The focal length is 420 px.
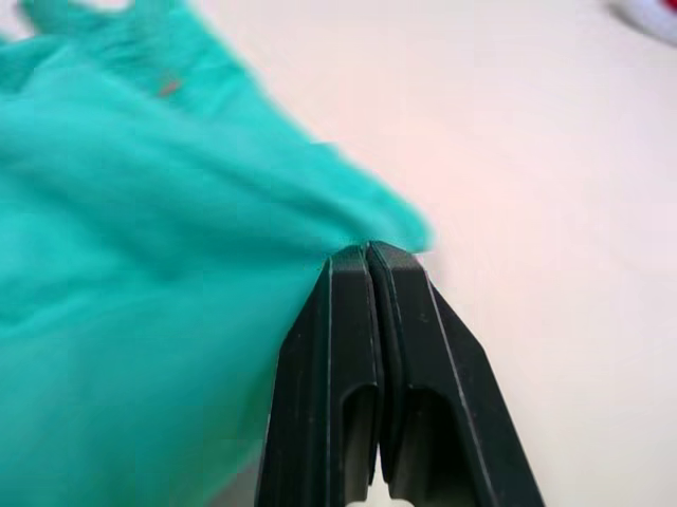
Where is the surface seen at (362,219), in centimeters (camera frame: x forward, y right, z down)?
(11.8, 0.6, -0.8)

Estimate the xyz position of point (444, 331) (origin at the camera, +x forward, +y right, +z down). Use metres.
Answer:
(0.066, 0.017, 0.013)

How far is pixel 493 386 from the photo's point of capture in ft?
0.200

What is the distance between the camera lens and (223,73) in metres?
0.219

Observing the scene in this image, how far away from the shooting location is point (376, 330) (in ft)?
0.214

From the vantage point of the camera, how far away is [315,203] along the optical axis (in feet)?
0.378

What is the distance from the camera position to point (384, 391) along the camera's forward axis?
6.1 cm

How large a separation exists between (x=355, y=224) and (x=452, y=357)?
5.8 centimetres

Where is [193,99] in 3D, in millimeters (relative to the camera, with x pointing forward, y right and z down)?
(191, -68, -69)

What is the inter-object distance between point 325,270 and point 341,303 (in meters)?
0.014

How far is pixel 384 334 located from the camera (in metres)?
0.065

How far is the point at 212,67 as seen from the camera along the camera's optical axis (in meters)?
0.218

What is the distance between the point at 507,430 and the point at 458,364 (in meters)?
0.011

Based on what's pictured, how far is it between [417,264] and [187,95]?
0.162m

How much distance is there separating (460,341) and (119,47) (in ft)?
0.710

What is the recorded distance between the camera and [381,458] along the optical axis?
0.066 m

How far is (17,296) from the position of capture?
0.386 ft

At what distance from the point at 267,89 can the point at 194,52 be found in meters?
0.042
